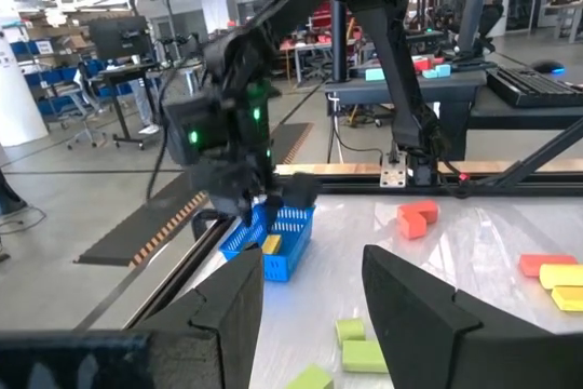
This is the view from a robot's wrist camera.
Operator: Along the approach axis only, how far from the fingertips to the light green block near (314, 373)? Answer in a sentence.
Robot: To be level with the light green block near (314, 373), the gripper must still advance 0.181 metres.
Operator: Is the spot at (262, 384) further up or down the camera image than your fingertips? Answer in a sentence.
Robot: The spot at (262, 384) is further down in the camera image.
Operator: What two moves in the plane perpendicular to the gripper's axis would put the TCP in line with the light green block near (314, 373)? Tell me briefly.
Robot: Go 0.022 metres to the right and 0.239 metres down.
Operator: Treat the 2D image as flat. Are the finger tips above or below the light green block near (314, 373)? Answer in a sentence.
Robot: In the 2D image, the finger tips are above the light green block near (314, 373).
